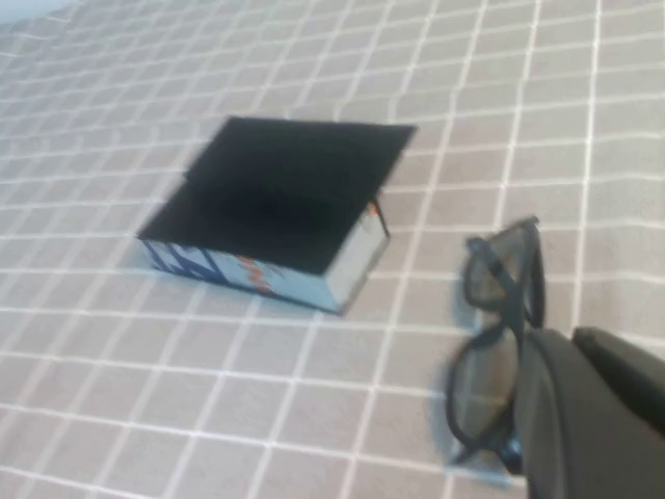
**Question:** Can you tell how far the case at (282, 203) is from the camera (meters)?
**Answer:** 0.411 meters.

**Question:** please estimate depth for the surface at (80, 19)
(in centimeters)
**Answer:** 96.2 centimeters.

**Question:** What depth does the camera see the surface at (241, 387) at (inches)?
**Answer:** 14.4 inches.

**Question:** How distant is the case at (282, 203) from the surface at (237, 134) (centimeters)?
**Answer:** 10.7 centimeters.

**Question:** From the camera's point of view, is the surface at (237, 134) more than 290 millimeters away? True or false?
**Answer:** True.

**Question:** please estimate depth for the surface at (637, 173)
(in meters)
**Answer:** 0.381 meters.

